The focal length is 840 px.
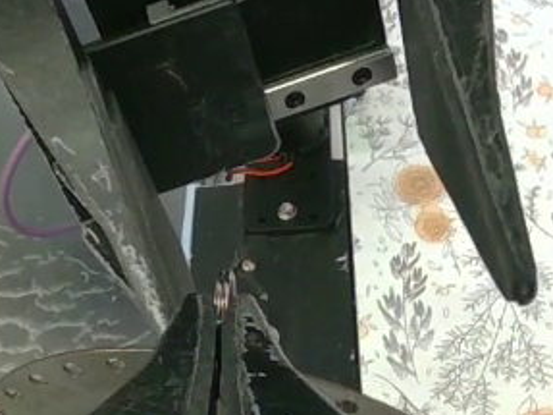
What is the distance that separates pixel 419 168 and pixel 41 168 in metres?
0.322

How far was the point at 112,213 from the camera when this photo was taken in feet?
0.579

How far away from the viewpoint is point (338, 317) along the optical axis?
0.600 m

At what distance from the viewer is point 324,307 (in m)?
0.605

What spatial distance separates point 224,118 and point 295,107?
0.022 m

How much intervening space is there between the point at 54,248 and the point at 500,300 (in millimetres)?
345

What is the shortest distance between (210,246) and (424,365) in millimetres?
186

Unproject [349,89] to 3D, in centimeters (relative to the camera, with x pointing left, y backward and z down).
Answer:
(-2.0, -23.4, -3.3)

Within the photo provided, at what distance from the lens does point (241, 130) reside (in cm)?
22.5

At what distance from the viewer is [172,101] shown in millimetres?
216

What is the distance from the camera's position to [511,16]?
2.508ft

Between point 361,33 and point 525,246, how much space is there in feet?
0.277

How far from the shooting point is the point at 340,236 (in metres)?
0.640

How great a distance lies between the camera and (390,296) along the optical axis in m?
0.607

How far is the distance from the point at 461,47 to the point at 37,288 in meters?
0.529

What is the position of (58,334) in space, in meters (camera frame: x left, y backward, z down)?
(0.164, -0.617, 0.095)

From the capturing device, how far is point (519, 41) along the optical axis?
74.4 centimetres

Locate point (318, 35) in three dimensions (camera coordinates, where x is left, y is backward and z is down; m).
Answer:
(-0.011, -0.226, -0.046)
